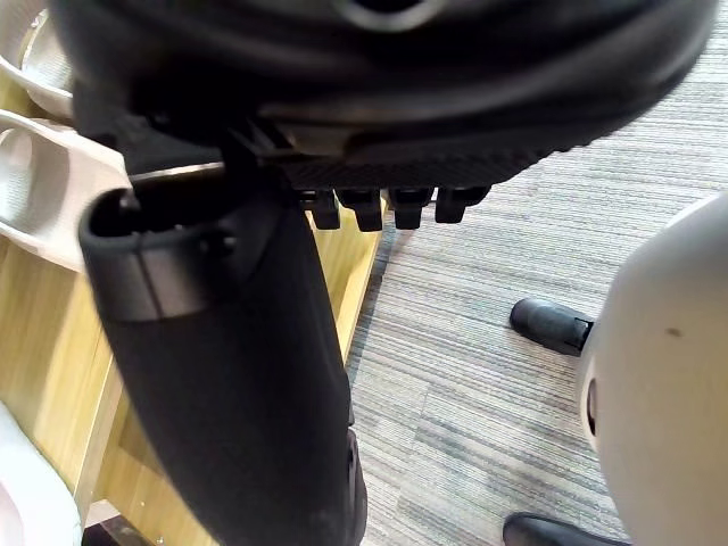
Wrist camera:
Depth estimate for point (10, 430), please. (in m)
0.269
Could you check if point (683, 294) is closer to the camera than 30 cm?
yes
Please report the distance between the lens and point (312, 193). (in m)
0.076
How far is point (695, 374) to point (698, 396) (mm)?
10
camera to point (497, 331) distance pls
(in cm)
56.1
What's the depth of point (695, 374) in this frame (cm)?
16.3
